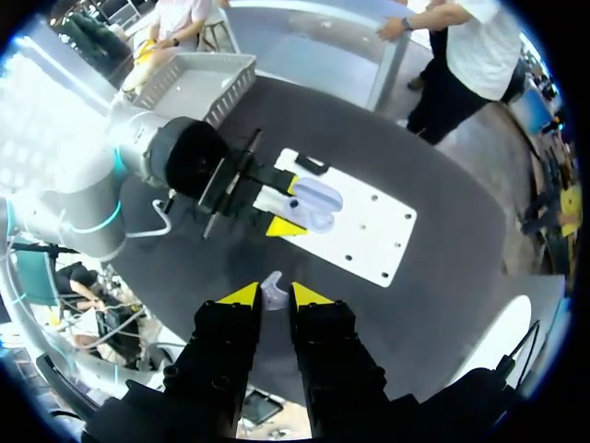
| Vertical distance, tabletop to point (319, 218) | 17.7 centimeters |
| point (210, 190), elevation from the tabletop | 17.8 centimeters |
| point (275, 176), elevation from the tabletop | 16.5 centimeters |
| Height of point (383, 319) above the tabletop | 0.0 centimeters |
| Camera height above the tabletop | 34.9 centimeters |
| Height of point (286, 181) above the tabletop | 16.8 centimeters |
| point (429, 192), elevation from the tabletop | 0.0 centimeters |
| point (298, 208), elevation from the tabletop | 17.5 centimeters |
